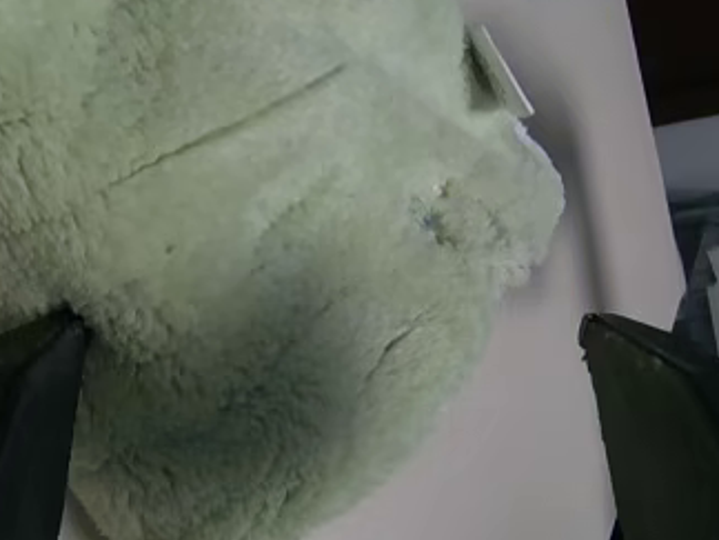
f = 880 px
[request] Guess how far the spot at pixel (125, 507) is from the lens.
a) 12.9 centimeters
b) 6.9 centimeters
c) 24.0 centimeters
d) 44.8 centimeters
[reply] a)
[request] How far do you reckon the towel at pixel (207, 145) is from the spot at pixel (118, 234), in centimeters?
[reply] 2.0 centimeters
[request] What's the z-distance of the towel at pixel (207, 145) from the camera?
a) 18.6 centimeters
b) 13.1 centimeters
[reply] b)
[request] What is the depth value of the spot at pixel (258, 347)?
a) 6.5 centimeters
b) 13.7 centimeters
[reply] b)
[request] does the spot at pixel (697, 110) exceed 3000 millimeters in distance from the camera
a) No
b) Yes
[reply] a)
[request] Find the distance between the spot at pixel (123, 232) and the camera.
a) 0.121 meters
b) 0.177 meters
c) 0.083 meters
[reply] a)
